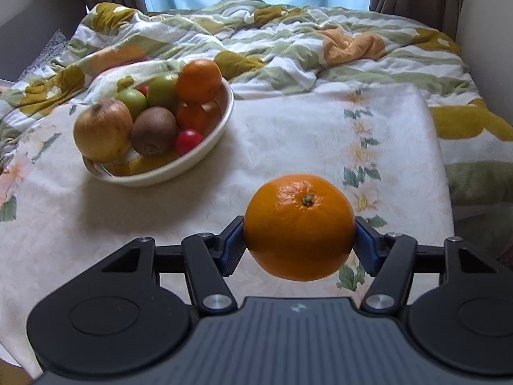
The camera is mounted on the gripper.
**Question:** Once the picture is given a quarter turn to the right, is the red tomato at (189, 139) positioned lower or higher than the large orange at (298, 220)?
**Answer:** higher

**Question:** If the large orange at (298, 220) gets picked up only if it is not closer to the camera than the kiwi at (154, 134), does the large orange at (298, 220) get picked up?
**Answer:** no

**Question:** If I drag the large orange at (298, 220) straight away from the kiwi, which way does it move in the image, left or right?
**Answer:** right

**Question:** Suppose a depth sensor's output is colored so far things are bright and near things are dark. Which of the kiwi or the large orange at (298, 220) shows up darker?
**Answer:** the large orange

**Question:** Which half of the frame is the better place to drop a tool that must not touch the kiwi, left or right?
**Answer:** right

